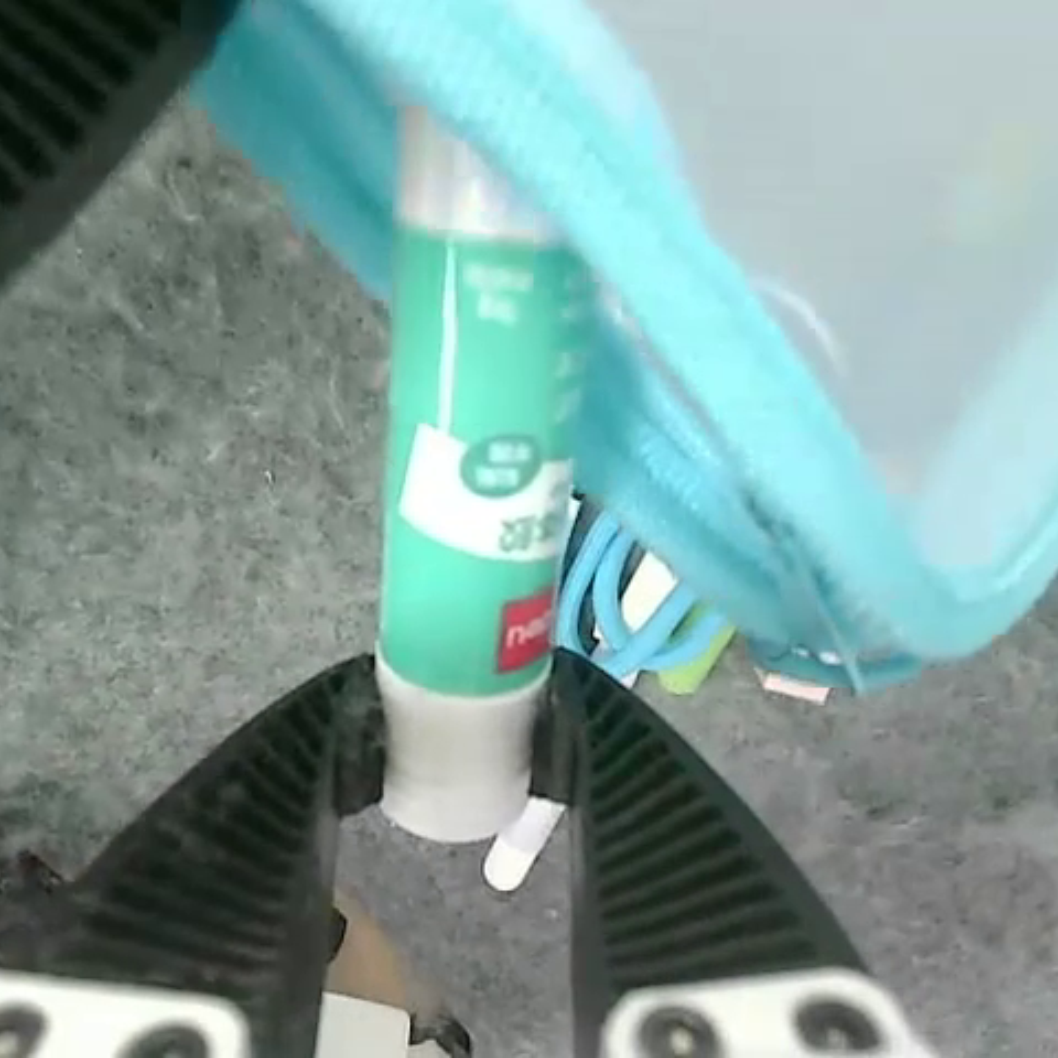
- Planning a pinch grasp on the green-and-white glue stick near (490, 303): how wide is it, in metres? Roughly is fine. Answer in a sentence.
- The green-and-white glue stick near (490, 303) is roughly 0.02 m across.
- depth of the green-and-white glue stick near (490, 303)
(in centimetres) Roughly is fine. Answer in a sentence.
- The estimated depth of the green-and-white glue stick near (490, 303) from the camera is 10 cm.
